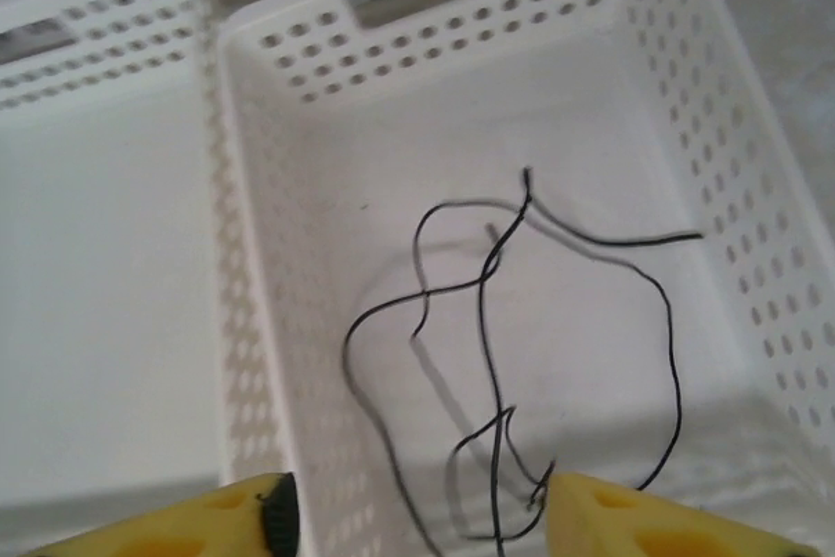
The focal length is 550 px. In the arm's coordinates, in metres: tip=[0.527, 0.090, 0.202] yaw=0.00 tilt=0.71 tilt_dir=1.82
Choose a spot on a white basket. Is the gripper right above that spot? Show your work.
White basket: pixel (600, 71)
Spot straight below the gripper: (496, 451)
Error right in the image ~ 0.065 m
Error up in the image ~ 0.199 m
Image right, in the arm's axes = (cos(yaw), sin(yaw)) = (cos(0.00), sin(0.00)) = (1.000, 0.000)
Image up, in the arm's axes = (-sin(yaw), cos(yaw)) = (0.000, 1.000)
Move = error right * image right + error up * image up = 0.065 * (1.000, 0.000) + 0.199 * (0.000, 1.000) = (0.065, 0.199) m
Goal = tip + move = (0.527, 0.090) + (0.065, 0.199) = (0.592, 0.289) m
Length of the move = sqrt(0.065**2 + 0.199**2) = 0.209 m
Lined up (within 0.02 m)? 0.209 >= 0.02, so no
